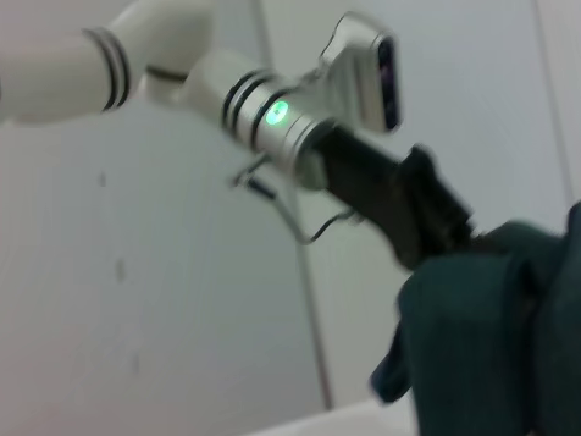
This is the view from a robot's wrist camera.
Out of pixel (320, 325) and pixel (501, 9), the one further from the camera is pixel (320, 325).
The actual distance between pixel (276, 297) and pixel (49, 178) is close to 0.51 m.
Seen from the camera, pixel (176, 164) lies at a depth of 1.52 m.
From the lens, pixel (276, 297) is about 1.55 m away.
